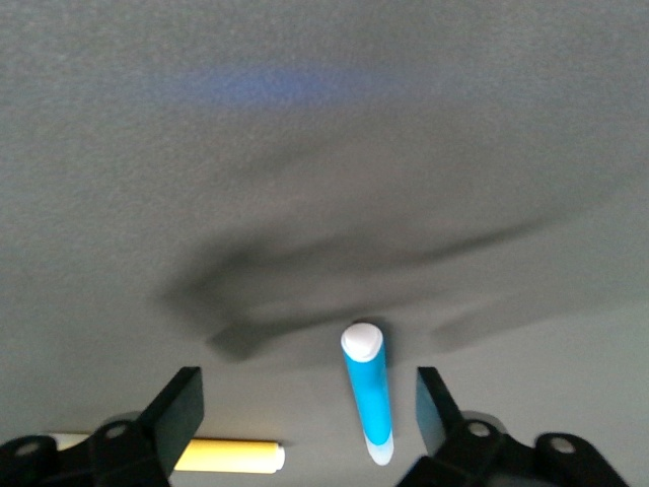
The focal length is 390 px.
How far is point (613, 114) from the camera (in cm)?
9.0
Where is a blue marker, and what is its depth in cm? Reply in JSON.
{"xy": [363, 347], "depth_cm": 14.0}
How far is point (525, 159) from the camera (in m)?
0.097
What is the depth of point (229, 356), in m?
0.157
